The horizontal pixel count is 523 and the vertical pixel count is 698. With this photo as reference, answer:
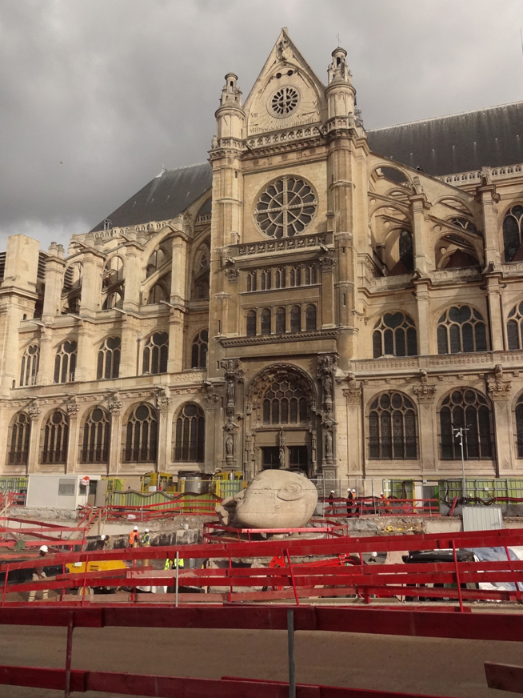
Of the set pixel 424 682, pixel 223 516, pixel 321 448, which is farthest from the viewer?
pixel 321 448

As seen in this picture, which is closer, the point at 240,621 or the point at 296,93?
the point at 240,621

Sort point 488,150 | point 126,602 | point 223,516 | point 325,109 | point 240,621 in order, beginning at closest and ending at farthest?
point 240,621 → point 126,602 → point 223,516 → point 325,109 → point 488,150

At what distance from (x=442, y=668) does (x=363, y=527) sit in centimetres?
1407

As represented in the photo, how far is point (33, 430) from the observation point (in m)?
37.3

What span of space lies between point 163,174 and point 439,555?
150ft

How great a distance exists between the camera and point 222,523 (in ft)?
54.3

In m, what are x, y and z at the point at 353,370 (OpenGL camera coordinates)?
(4.20, -0.97, -28.77)

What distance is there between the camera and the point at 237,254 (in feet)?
107

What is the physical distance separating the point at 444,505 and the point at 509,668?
19552 millimetres

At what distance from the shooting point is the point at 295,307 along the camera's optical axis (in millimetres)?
30781

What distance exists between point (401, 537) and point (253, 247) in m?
25.5

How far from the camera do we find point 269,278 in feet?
104

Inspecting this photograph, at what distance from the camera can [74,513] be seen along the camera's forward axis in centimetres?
2513

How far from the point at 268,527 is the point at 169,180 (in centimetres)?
4089

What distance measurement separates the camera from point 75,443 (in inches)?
1403

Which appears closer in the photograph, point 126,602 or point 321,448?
point 126,602

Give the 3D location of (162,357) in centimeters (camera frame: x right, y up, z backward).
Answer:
(-569, -47, -3663)

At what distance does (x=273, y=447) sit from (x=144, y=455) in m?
8.01

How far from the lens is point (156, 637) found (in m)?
6.85

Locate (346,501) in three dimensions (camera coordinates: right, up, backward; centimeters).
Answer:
(304, -542, -2247)

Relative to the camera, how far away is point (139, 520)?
864 inches

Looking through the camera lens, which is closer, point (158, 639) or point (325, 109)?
point (158, 639)
